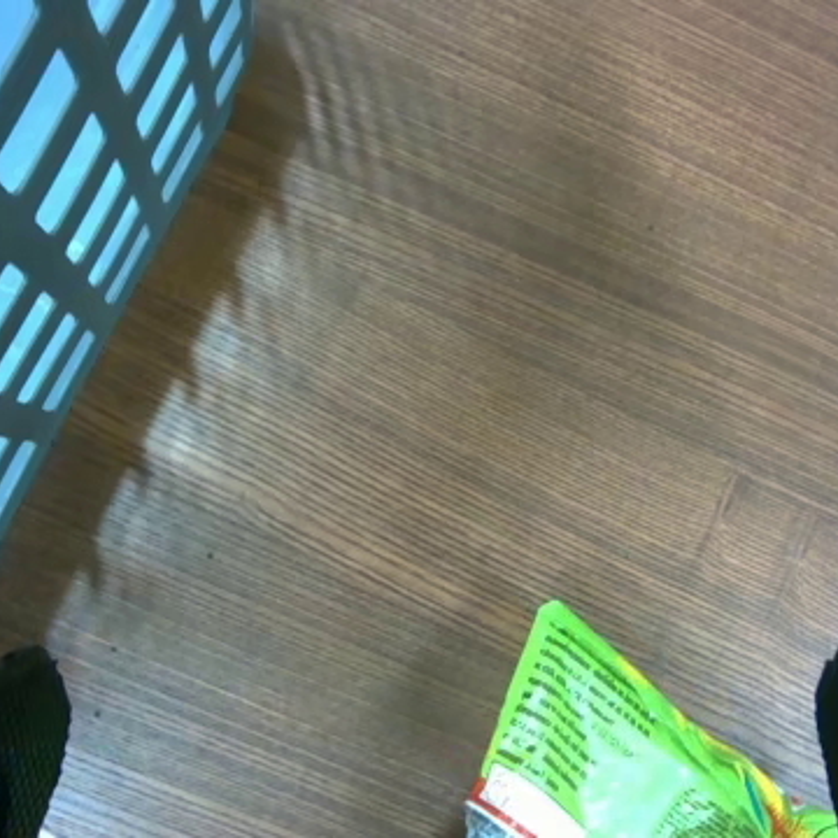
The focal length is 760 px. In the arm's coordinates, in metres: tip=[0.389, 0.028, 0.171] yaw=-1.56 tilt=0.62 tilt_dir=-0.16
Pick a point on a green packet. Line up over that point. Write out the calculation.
Green packet: at (601, 767)
Where the gripper would land: (384, 592)
Gap right in the image ≈ 0.071 m
Gap up in the image ≈ -0.055 m
Image right, in the arm's axes = (cos(yaw), sin(yaw)) = (cos(-1.56), sin(-1.56)) = (0.011, -1.000)
Image up, in the arm's axes = (-sin(yaw), cos(yaw)) = (1.000, 0.011)
Move = gap right × image right + gap up × image up = 0.071 × (0.011, -1.000) + (-0.055) × (1.000, 0.011) = (-0.054, -0.072) m
Goal = tip + move = (0.389, 0.028) + (-0.054, -0.072) = (0.335, -0.044) m
Distance to move = √((-0.054)² + (-0.072)²) = 0.090 m
Lined up already (within 0.02 m)? 0.090 ≥ 0.02, so no
